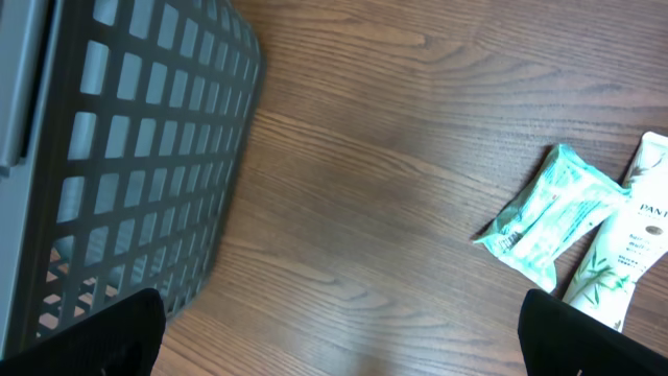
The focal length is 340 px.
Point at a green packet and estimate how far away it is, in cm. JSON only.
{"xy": [571, 196], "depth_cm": 31.0}
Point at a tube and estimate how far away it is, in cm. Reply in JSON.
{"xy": [629, 245], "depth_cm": 31.2}
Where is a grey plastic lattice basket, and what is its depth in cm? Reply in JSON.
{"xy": [144, 74], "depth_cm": 20.3}
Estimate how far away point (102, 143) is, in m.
0.19
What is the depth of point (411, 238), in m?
0.38
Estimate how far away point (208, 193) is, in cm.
35.3
